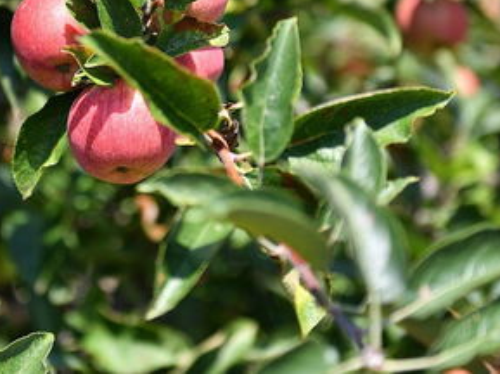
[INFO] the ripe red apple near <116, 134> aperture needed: 6.8 cm
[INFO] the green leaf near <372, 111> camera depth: 92.9 cm
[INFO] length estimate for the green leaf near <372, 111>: 10.4 cm
